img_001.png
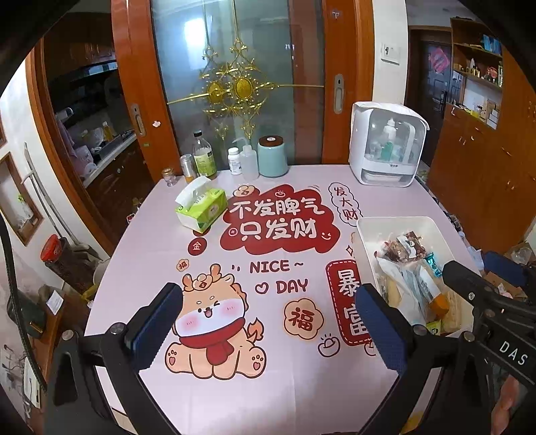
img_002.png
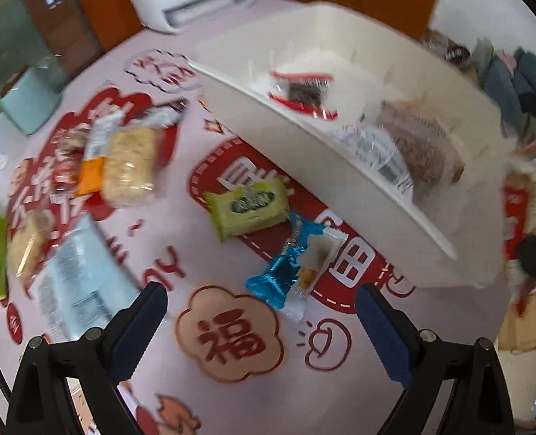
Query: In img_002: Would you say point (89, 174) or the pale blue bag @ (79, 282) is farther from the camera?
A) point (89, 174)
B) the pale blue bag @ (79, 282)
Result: A)
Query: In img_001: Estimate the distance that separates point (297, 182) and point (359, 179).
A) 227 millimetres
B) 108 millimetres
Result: A)
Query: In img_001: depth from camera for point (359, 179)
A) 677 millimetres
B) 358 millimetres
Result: A)
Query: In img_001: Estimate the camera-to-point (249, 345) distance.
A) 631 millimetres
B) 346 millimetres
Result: B)
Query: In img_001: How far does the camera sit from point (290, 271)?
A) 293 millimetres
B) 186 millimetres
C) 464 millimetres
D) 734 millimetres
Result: C)
